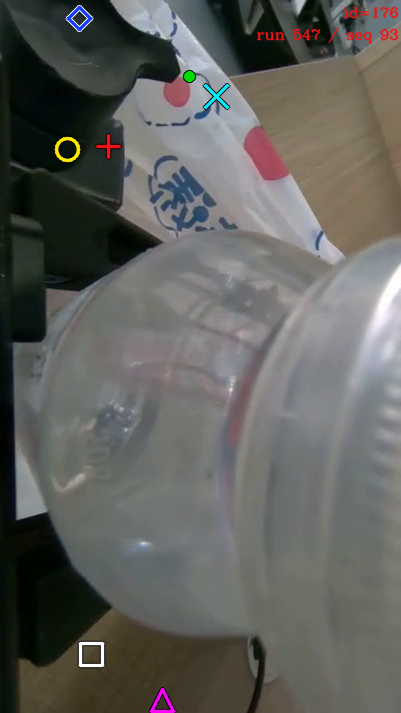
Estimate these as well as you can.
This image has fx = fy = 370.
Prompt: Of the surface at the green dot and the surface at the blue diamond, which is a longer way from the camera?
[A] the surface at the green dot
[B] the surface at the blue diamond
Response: [A] the surface at the green dot

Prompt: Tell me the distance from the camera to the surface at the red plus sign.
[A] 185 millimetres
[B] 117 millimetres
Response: [B] 117 millimetres

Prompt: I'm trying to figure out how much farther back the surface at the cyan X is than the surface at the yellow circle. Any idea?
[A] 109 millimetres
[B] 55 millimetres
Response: [B] 55 millimetres

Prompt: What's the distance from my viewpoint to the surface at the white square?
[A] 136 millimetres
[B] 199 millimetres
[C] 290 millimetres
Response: [B] 199 millimetres

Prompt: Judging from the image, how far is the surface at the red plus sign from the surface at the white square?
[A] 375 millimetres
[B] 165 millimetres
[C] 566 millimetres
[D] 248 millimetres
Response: [D] 248 millimetres

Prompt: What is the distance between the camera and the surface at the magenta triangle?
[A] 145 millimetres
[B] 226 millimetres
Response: [B] 226 millimetres

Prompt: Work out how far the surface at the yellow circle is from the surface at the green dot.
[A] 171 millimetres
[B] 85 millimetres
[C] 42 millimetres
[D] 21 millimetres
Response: [B] 85 millimetres

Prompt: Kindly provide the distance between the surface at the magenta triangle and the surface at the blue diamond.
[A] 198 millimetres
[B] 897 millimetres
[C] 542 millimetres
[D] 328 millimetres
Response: [D] 328 millimetres

